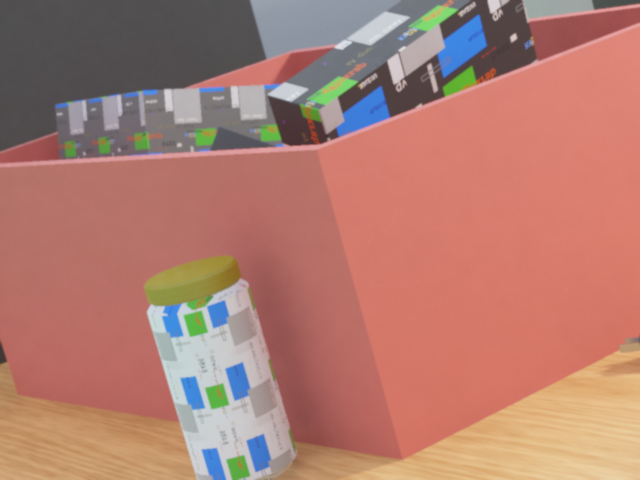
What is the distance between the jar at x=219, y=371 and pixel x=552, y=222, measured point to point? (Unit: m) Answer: 0.26 m.
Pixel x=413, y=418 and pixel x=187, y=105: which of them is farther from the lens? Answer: Pixel x=187, y=105.
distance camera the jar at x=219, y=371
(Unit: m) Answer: 1.32 m.
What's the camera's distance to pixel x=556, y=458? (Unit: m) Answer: 1.23 m.
